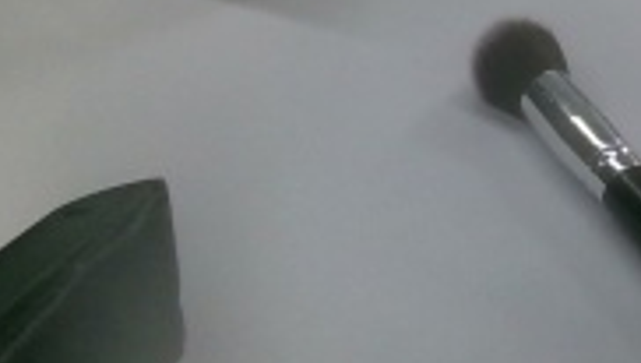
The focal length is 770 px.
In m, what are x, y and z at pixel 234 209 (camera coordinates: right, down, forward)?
(-0.025, 0.008, 0.243)

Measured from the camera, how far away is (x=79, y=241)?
3.12 inches

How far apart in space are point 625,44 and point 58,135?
21.1cm

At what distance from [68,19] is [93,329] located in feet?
1.007

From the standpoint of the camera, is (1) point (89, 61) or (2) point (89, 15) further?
(2) point (89, 15)

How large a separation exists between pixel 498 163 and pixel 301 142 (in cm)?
6.7

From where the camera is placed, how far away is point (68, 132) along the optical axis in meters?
0.289

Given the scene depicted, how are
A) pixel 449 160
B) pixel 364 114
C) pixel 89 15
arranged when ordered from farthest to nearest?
pixel 89 15 → pixel 364 114 → pixel 449 160

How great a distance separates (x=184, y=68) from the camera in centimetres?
31.2

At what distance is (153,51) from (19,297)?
0.876ft

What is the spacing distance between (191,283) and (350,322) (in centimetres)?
4.7

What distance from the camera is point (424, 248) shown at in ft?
0.709

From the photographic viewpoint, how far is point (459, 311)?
0.197 m

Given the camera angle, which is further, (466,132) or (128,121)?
(128,121)

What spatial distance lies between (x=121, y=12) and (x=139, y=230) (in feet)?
0.957

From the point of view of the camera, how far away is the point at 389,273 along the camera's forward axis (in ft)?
0.694

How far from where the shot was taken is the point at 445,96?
0.273 m

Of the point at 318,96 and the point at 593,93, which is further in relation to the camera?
the point at 318,96

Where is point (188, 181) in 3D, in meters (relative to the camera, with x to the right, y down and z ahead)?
(-0.040, 0.000, 0.256)

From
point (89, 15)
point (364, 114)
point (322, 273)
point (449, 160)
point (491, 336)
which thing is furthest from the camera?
point (89, 15)

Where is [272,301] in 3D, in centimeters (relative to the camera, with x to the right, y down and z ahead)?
(-1.1, 3.2, 21.1)

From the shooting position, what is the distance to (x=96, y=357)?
7.7 centimetres

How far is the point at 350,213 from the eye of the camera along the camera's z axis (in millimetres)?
232
